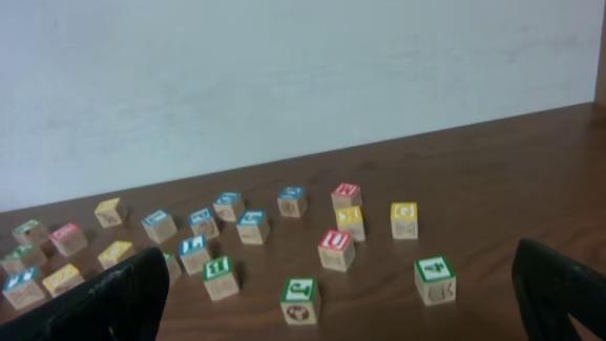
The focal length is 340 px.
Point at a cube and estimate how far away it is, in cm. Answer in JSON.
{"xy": [337, 246], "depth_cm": 36.9}
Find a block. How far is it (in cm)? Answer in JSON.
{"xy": [435, 274], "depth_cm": 31.5}
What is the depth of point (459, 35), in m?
0.575
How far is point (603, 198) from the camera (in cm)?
41.6
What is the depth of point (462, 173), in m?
0.512
